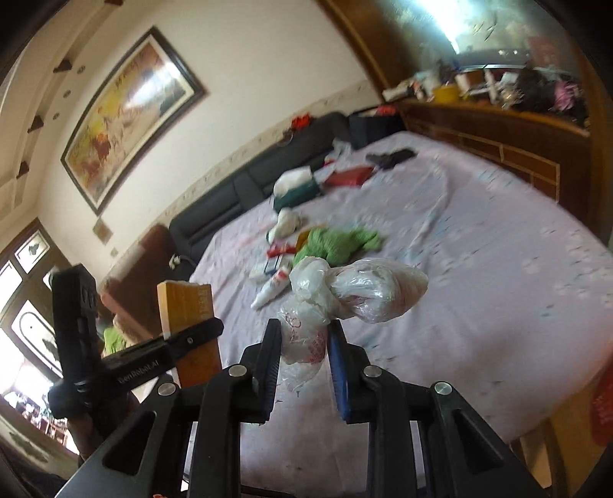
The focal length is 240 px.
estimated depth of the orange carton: 18.9 centimeters
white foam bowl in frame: N
